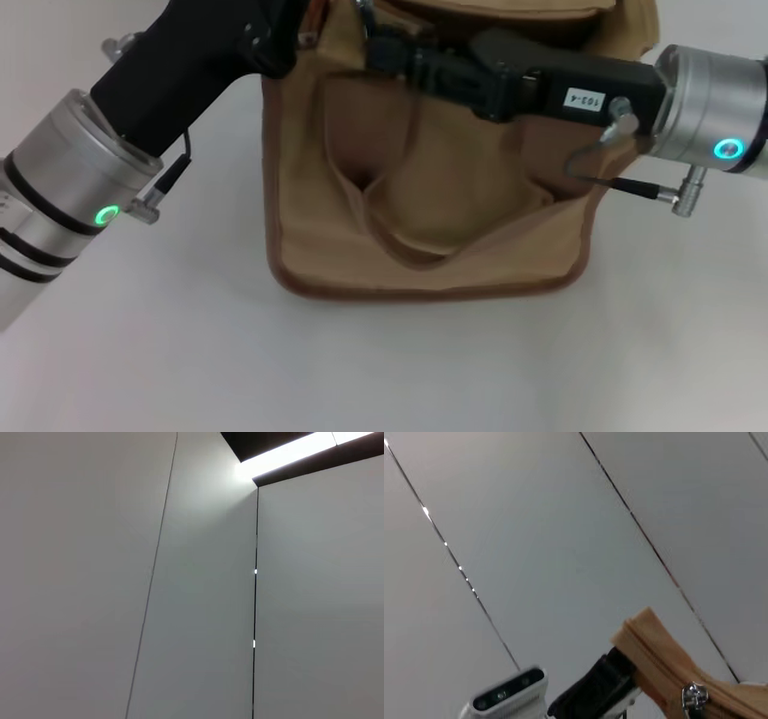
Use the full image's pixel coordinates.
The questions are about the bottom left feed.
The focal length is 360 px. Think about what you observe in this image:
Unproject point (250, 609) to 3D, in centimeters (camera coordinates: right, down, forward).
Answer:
(16.7, 8.6, 97.5)

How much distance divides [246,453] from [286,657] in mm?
2464

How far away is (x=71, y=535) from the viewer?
1.499 feet

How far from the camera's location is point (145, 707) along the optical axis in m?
0.535

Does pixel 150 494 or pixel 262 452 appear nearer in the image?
pixel 150 494

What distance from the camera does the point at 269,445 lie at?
9.229 ft

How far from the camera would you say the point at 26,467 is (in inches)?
16.33

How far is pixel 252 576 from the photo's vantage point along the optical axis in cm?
102.1

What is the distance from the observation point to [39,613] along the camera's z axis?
0.402 m

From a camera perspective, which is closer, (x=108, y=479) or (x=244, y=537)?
(x=108, y=479)

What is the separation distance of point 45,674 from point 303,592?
0.697m

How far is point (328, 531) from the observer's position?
0.956 metres

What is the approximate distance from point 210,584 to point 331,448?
7.707ft

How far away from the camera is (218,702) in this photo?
2.431 ft

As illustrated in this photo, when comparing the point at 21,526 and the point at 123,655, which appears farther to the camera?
the point at 123,655

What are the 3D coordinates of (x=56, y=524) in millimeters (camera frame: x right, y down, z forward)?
(-157, -63, 439)

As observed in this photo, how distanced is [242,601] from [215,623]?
0.181 meters
